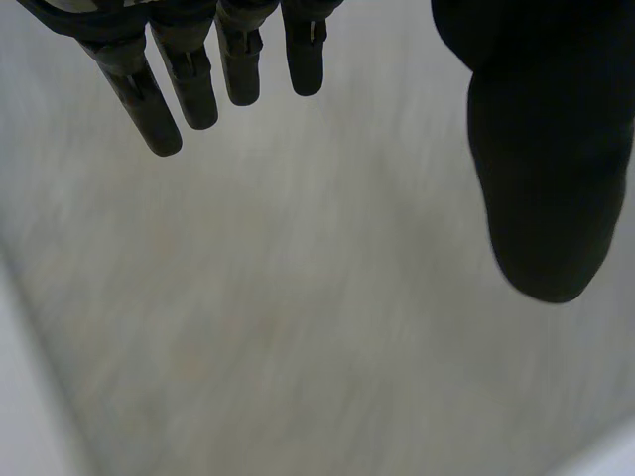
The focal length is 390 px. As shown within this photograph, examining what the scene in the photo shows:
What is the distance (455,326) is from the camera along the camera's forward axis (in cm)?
61.6

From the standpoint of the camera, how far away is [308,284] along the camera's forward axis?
60.8 centimetres

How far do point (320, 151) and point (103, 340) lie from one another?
0.443 metres

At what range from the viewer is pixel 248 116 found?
0.648 meters

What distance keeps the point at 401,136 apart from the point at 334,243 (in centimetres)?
22.1

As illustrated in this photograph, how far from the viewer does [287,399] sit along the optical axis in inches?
22.65

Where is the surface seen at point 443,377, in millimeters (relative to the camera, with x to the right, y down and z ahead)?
(193, 211, 600)

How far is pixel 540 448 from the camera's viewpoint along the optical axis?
0.594 meters

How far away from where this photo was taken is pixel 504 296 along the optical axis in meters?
0.632

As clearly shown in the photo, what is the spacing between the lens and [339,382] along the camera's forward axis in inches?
23.06

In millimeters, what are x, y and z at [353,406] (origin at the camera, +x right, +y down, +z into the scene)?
(53, 247, 581)

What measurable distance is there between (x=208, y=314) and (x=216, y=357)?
6.4 centimetres

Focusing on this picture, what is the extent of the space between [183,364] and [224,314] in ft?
0.304

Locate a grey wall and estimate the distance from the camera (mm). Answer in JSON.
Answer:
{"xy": [298, 297], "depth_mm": 603}

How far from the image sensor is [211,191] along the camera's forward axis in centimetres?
62.1
